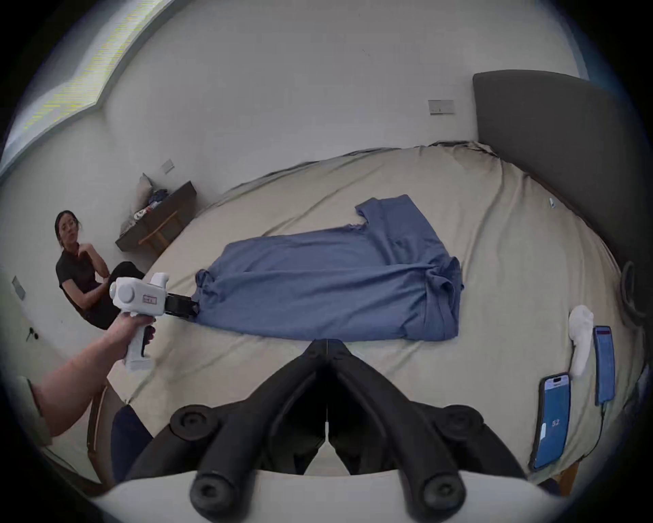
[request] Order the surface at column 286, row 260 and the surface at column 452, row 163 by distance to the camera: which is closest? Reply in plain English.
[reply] The nearer to the camera, of the surface at column 286, row 260 and the surface at column 452, row 163, is the surface at column 286, row 260.
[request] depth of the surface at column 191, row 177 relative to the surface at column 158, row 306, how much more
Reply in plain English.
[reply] The depth gap between the surface at column 158, row 306 and the farther surface at column 191, row 177 is 102.3 centimeters.
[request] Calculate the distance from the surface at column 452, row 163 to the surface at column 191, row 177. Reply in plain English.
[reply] The surface at column 452, row 163 and the surface at column 191, row 177 are 191.1 centimeters apart.
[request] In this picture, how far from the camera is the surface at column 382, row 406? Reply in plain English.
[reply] Along the camera's viewing axis, the surface at column 382, row 406 is 5.3 centimeters out.
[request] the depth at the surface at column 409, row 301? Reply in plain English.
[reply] Looking through the camera, the surface at column 409, row 301 is about 30.2 centimeters away.
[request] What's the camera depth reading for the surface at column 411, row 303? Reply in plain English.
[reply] Measured from the camera, the surface at column 411, row 303 is 29.7 centimeters away.
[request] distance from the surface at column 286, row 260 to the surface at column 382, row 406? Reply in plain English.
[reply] The 3D distance between the surface at column 286, row 260 and the surface at column 382, row 406 comes to 44.3 centimeters.
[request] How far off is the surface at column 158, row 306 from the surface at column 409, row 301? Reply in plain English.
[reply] The distance of the surface at column 409, row 301 from the surface at column 158, row 306 is about 51.7 centimeters.
